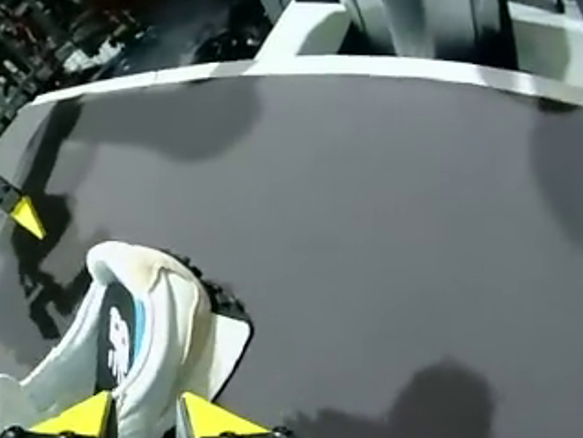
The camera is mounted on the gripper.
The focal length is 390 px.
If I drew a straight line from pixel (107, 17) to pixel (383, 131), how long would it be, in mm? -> ~2942 millimetres.
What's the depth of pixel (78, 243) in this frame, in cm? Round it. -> ~41 centimetres.
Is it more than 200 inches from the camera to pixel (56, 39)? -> No.
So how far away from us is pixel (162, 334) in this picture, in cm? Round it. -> ~20 centimetres.
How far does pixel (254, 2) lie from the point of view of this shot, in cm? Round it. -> ~222 centimetres.
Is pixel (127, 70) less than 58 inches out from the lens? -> No.
